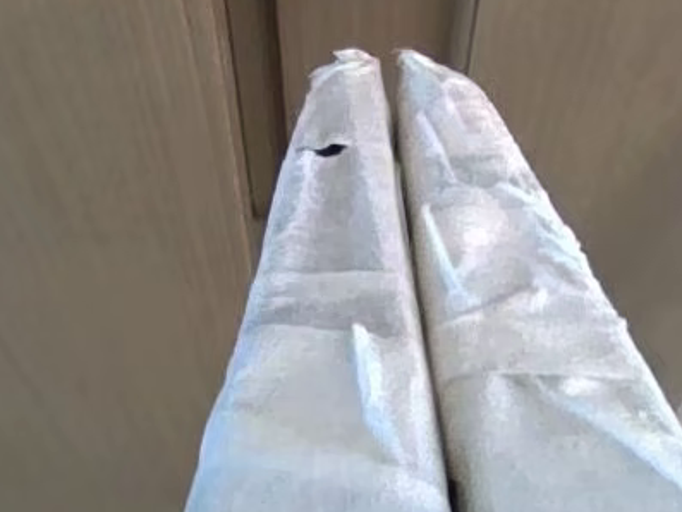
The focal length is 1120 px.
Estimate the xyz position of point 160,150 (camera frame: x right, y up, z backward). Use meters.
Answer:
(-0.049, 0.028, -0.296)

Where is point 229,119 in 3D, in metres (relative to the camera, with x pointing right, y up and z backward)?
(-0.030, 0.036, -0.292)

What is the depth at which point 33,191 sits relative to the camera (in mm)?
304

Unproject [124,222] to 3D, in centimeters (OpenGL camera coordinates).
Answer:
(-6.4, 1.0, -32.5)

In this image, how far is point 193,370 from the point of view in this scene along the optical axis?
1.396 ft

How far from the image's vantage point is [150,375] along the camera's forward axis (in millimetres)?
422

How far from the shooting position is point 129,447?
0.487 meters

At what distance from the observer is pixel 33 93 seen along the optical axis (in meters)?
0.268

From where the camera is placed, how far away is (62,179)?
0.301 metres

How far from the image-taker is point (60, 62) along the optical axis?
259 mm

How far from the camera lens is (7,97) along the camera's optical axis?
10.53 inches

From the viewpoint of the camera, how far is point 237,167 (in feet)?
1.022
